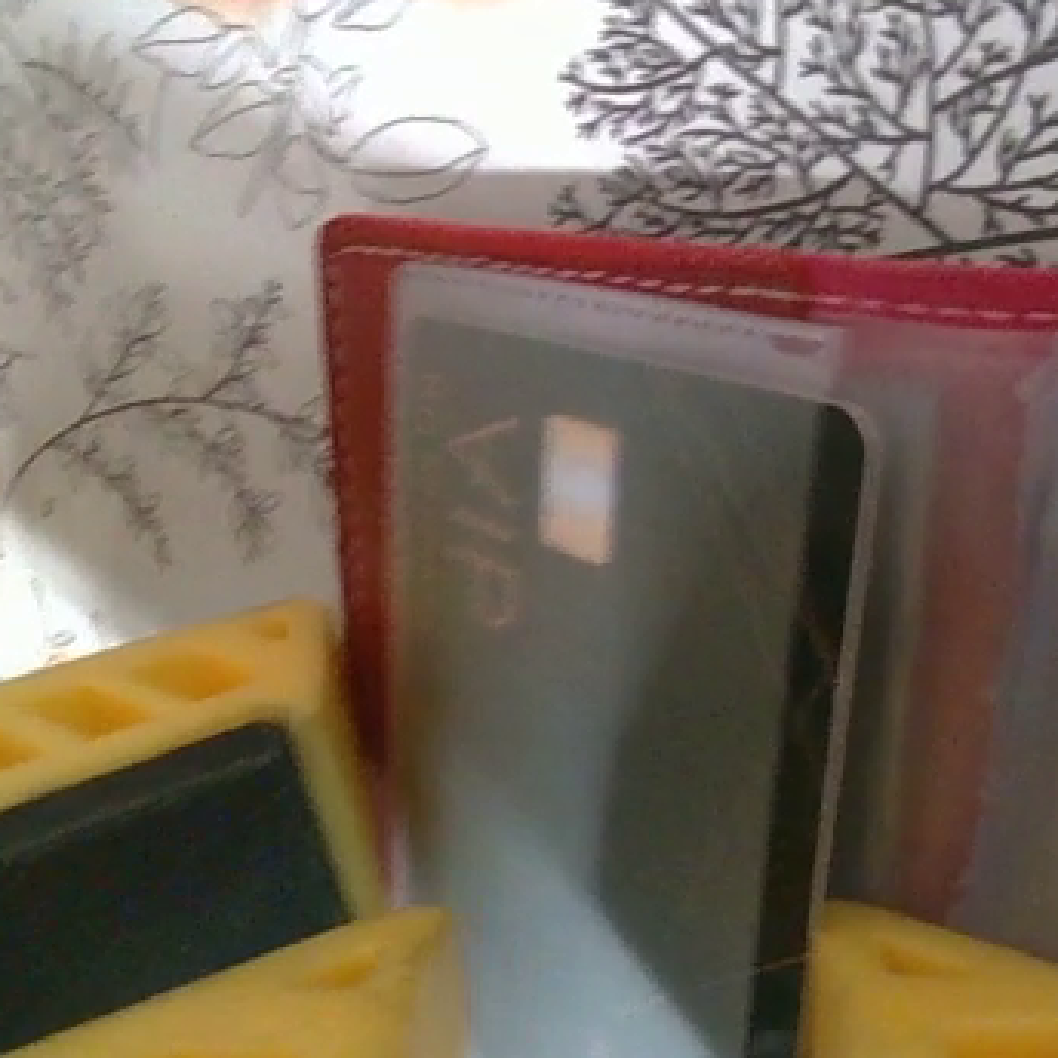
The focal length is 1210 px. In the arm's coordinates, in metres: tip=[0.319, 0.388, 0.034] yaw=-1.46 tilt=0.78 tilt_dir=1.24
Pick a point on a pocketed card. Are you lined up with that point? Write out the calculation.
Pocketed card: pixel (632, 530)
Where the gripper would land, going straight down: (667, 932)
Error right in the picture ≈ -0.003 m
Error up in the picture ≈ 0.033 m
Picture right, in the arm's axes = (cos(yaw), sin(yaw)) = (cos(-1.46), sin(-1.46)) = (0.111, -0.994)
Picture up, in the arm's axes = (-sin(yaw), cos(yaw)) = (0.994, 0.111)
Move = error right × picture right + error up × picture up = -0.003 × (0.111, -0.994) + 0.033 × (0.994, 0.111) = (0.032, 0.007) m
Goal = tip + move = (0.319, 0.388) + (0.032, 0.007) = (0.351, 0.395) m
Length of the move = √(0.032² + 0.007²) = 0.033 m
Lined up (within 0.02 m)? 0.033 ≥ 0.02, so no
